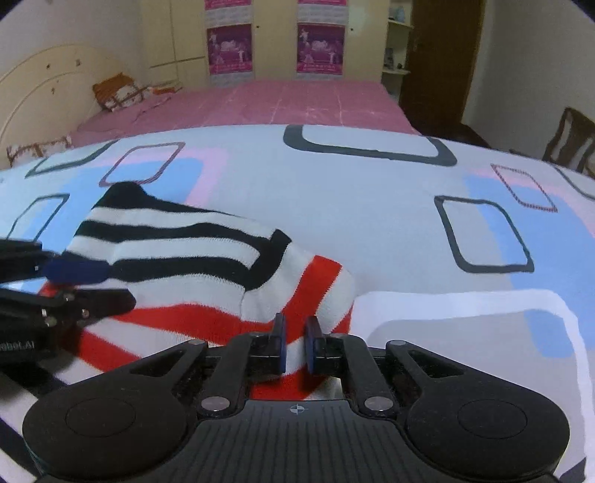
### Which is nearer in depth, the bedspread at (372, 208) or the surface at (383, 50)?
bedspread at (372, 208)

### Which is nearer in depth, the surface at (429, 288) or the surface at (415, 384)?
surface at (415, 384)

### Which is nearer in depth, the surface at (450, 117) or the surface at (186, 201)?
surface at (186, 201)

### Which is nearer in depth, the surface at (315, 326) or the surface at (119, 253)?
surface at (315, 326)

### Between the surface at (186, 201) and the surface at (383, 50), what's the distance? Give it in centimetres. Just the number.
238.7

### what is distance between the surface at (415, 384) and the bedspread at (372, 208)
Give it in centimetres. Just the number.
21.5

